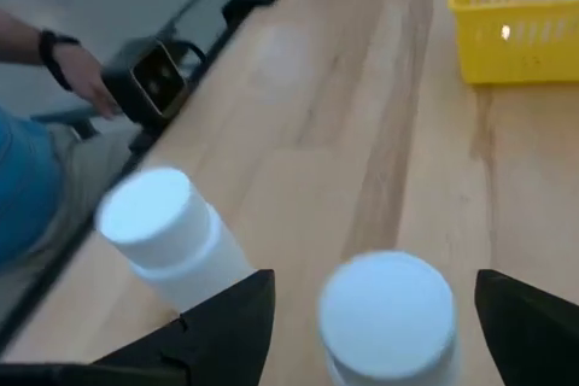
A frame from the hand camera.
Pushing the yellow basket at pixel (x=531, y=40) from its left side in the image, would it travel toward the middle or the edge of the photo?
The edge

One statement says the yellow basket at pixel (x=531, y=40) is right of the image centre; another says it is left. Which should be accepted, the first or the second?
The first

